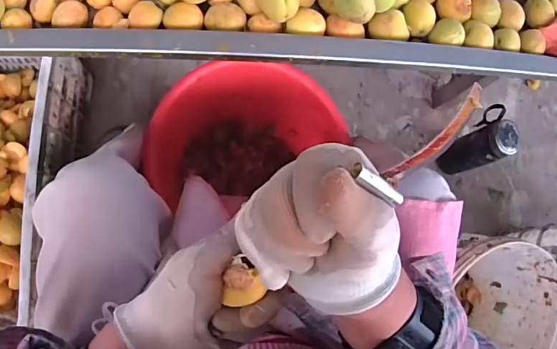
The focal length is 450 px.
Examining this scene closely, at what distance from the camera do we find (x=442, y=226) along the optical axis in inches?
16.54

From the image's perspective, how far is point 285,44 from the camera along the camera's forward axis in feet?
1.468

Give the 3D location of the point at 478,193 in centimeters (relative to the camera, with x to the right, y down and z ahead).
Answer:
(46.0, 5.9, 94.1)

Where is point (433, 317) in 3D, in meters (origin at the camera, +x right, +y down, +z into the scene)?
(0.111, 0.101, 0.286)

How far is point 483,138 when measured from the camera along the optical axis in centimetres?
75.6

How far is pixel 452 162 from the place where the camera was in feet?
2.920

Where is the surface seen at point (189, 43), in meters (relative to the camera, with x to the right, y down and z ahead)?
(-0.088, -0.131, 0.426)

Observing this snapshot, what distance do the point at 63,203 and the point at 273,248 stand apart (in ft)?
0.743

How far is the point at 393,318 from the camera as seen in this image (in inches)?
10.87

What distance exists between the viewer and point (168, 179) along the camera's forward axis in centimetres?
65.0

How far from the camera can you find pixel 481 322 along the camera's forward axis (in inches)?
32.72

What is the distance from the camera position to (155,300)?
283mm

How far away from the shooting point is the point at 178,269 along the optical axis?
0.934ft
